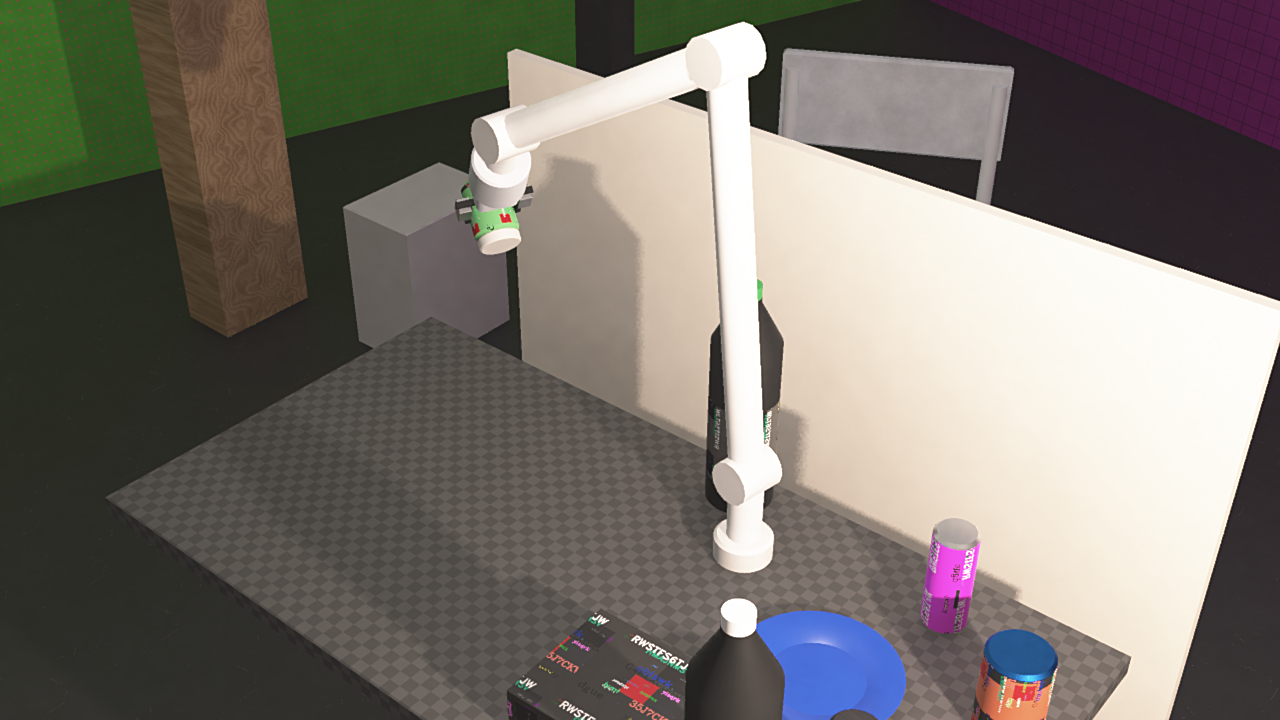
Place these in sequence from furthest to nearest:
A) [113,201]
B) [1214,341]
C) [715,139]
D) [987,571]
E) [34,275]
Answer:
1. [113,201]
2. [34,275]
3. [987,571]
4. [1214,341]
5. [715,139]

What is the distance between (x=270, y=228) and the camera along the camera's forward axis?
3425mm

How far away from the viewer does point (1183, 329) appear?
1.644 m

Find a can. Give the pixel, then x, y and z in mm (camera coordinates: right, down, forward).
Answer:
[950,575], at (342, 238, 1606)

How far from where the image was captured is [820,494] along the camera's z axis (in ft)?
7.020

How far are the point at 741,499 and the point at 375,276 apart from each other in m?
1.783

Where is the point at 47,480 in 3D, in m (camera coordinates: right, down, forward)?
(-1.218, 0.248, 2.994)

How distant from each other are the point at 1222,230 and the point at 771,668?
10.134 feet

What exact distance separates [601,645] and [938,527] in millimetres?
394

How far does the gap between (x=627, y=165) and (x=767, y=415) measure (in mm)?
519

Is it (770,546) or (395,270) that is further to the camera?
(395,270)

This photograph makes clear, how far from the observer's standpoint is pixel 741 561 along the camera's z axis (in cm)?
172.9

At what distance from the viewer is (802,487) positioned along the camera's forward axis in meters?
2.158

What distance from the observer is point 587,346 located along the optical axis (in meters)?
2.341

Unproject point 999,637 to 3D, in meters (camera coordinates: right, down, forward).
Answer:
(0.370, 0.286, 1.500)

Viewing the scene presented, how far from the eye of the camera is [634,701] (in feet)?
4.882

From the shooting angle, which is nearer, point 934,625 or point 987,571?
point 934,625

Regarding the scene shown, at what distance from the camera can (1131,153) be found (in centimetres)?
431.6
